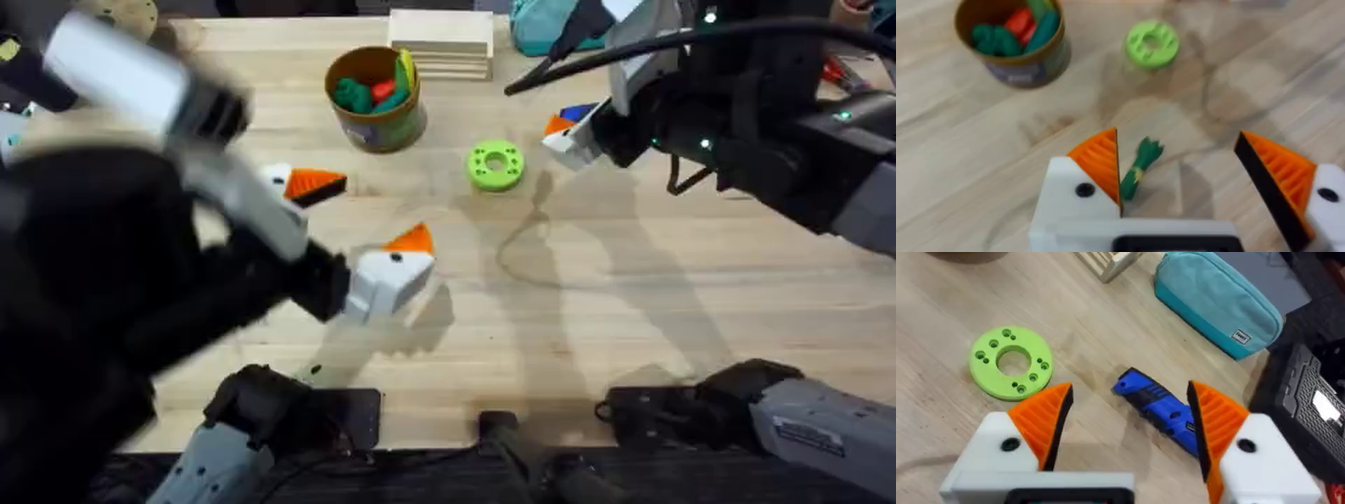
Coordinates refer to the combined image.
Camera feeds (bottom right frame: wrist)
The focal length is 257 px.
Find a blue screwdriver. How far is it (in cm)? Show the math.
Location: (1157, 405)
Opposite edges: (1153, 424), (1174, 397)
Apparent size = √((1174 - 1153)² + (424 - 397)²) = 34 px
Actual size ≈ 4.8 cm
Depth = focal length × actual size / apparent size = 257 × 4.8 / 34 = 36.3 cm
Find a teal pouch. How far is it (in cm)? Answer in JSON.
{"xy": [1219, 301], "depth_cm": 40.3}
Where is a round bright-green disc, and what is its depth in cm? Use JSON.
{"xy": [1009, 362], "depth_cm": 30.8}
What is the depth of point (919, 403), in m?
0.264
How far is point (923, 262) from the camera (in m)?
0.297
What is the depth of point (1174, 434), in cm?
34.8
